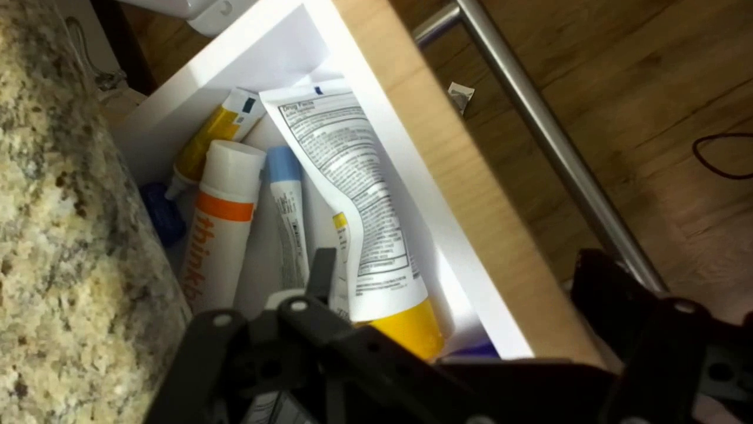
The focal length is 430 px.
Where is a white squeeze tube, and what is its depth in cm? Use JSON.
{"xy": [228, 187], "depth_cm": 24.3}
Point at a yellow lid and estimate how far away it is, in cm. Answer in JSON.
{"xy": [412, 328], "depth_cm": 20.6}
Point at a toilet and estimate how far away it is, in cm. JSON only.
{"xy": [215, 19], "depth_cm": 120.0}
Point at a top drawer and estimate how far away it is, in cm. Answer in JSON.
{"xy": [262, 53], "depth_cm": 22.2}
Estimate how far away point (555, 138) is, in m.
0.155
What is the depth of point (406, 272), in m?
0.210
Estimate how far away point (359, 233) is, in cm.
22.8
